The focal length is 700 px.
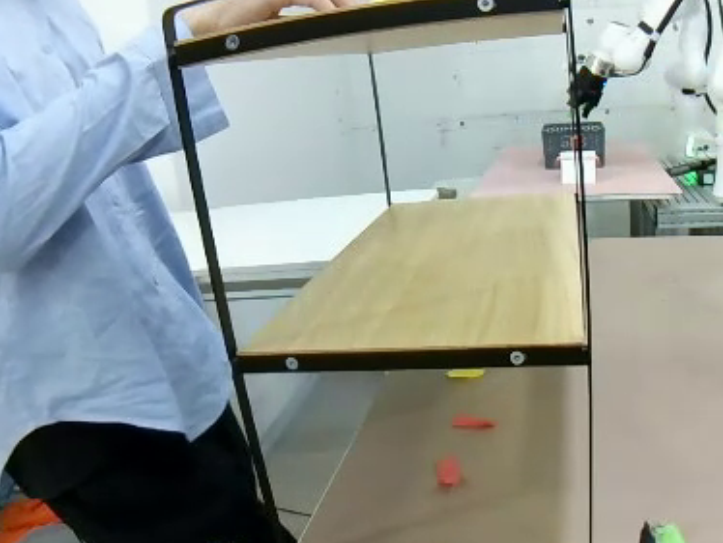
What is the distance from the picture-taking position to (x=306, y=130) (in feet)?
9.89

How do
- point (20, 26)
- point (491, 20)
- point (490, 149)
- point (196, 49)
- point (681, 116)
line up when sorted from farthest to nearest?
point (490, 149) → point (681, 116) → point (20, 26) → point (196, 49) → point (491, 20)

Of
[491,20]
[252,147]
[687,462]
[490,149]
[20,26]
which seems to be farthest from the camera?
[490,149]

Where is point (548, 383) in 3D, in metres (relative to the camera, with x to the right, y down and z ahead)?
(0.178, 0.105, 0.642)

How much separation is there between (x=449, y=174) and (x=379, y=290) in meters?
3.20

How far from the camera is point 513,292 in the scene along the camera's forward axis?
16.83 inches

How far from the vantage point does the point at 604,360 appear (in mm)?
666

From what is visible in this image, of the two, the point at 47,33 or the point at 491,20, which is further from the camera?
the point at 47,33

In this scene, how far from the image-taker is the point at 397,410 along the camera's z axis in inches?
25.20

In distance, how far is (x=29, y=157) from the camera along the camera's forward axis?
0.46 meters

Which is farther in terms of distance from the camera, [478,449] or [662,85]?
[662,85]

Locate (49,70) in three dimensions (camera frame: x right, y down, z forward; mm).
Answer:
(-292, -195, 596)

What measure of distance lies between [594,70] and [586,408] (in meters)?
1.59

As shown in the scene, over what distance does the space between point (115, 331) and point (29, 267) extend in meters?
0.10

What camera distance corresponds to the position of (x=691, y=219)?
179.0 cm

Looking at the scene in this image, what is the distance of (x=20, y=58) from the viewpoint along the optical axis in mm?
565

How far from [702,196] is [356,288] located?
1.74 m

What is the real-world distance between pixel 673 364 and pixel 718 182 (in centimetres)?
139.2

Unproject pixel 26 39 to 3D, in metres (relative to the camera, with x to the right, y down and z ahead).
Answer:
(-0.314, -0.225, 0.584)

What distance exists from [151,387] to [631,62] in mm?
1656

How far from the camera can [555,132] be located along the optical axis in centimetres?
216.7

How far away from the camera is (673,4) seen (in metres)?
1.70

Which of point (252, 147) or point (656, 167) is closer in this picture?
point (656, 167)
